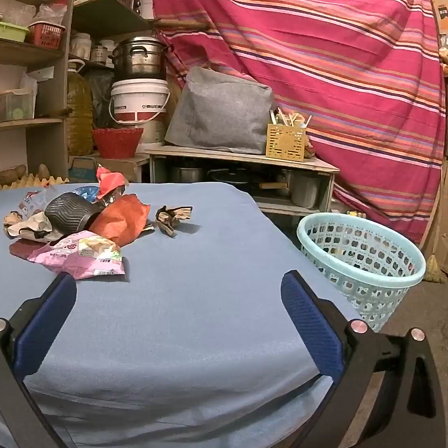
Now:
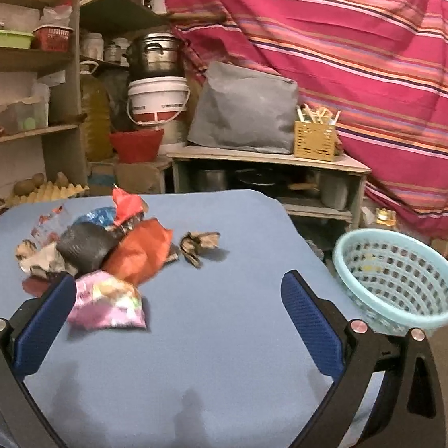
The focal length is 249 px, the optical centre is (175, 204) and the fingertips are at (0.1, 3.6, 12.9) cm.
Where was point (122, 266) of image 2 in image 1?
[103, 230]
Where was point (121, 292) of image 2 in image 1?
[104, 246]
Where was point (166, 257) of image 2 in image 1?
[143, 228]
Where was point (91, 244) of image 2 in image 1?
[77, 211]
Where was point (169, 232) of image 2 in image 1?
[147, 207]
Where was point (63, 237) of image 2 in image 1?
[51, 204]
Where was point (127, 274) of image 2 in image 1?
[109, 237]
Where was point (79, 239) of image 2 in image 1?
[66, 206]
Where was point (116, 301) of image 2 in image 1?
[99, 254]
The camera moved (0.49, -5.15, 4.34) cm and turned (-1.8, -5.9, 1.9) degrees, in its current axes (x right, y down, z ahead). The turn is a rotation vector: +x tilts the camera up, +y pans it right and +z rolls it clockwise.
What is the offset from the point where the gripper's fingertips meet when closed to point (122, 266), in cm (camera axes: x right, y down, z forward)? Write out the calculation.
In image 1: (103, 230)
Lens distortion: small
Corrected for the turn = (103, 230) rotated by (1.8, 5.9, -1.9) degrees = (131, 223)
Parallax in y = 223 - 266 = -43 px
Pixels from centre = 223 - 204 = 19 px
Depth = (focal length × move down - pixels from centre × move ahead) / parallax = (249 × (-5.15) - 19 × 4.34) / (-43) = (-1282.35 - 82.46) / (-43) = -1364.81 / (-43) = 31.7 cm
Right of the camera ≈ -7.0 cm
Down from the camera ≈ 8.1 cm
From the fingertips = (right, down, depth) - fingertips = (-7.0, 8.1, 31.7) - (0.1, 3.6, 12.9) = (-7.1, 4.5, 18.8) cm
Would the fingertips close on that exact spot? no
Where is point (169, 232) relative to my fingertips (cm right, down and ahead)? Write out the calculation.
In image 1: (147, 207)
Lens distortion: small
Corrected for the turn = (147, 207) rotated by (1.8, 5.9, -1.9) degrees = (173, 200)
Parallax in y = 200 - 232 = -32 px
Pixels from centre = 200 - 204 = -4 px
Depth = (focal length × move down - pixels from centre × move ahead) / parallax = (249 × (-5.15) - (-4) × 4.34) / (-32) = (-1282.35 - (-17.36)) / (-32) = -1264.99 / (-32) = 39.5 cm
Right of the camera = (x - centre x) × depth / focal length = (169 - 175) × 39.5 / 249 = -1.0 cm
Down from the camera = (y - centre y) × depth / focal length = (232 - 204) × 39.5 / 249 = 4.4 cm
From the fingertips = (right, down, depth) - fingertips = (-1.0, 4.4, 39.5) - (0.1, 3.6, 12.9) = (-1.1, 0.8, 26.6) cm
Would the fingertips close on that exact spot? no
